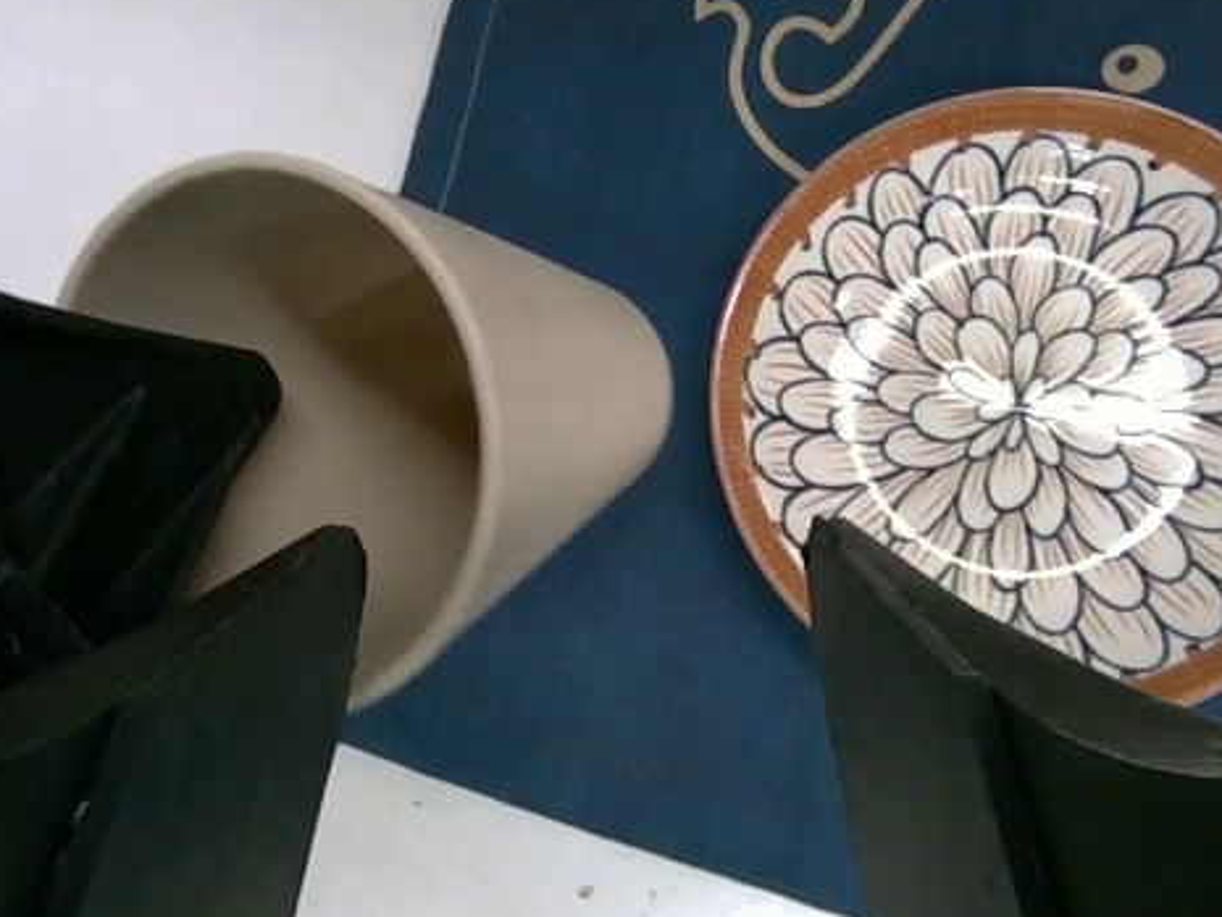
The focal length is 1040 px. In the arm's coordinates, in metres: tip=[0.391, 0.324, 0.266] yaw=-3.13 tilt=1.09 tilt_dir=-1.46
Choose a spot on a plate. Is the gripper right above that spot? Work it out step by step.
Plate: at (1055, 382)
Spot straight below the gripper: (738, 591)
Gap right in the image ≈ 0.112 m
Gap up in the image ≈ 0.068 m
Image right, in the arm's axes = (cos(yaw), sin(yaw)) = (cos(-3.13), sin(-3.13)) = (-1.000, -0.012)
Image up, in the arm's axes = (-sin(yaw), cos(yaw)) = (0.012, -1.000)
Move = gap right × image right + gap up × image up = 0.112 × (-1.000, -0.012) + 0.068 × (0.012, -1.000) = (-0.111, -0.069) m
Target = tip + move = (0.391, 0.324) + (-0.111, -0.069) = (0.280, 0.255) m
Distance to move = √((-0.111)² + (-0.069)²) = 0.131 m
Lined up (within 0.02 m)? 0.131 ≥ 0.02, so no
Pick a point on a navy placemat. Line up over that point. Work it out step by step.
Navy placemat: at (589, 61)
Spot straight below the gripper: (738, 591)
Gap right in the image ≈ -0.050 m
Gap up in the image ≈ 0.207 m
Image right, in the arm's axes = (cos(yaw), sin(yaw)) = (cos(-3.13), sin(-3.13)) = (-1.000, -0.012)
Image up, in the arm's axes = (-sin(yaw), cos(yaw)) = (0.012, -1.000)
Move = gap right × image right + gap up × image up = -0.050 × (-1.000, -0.012) + 0.207 × (0.012, -1.000) = (0.052, -0.206) m
Target = tip + move = (0.391, 0.324) + (0.052, -0.206) = (0.443, 0.118) m
Distance to move = √(0.052² + (-0.206)²) = 0.212 m
Lined up to begin with (within 0.02 m)? 0.212 ≥ 0.02, so no
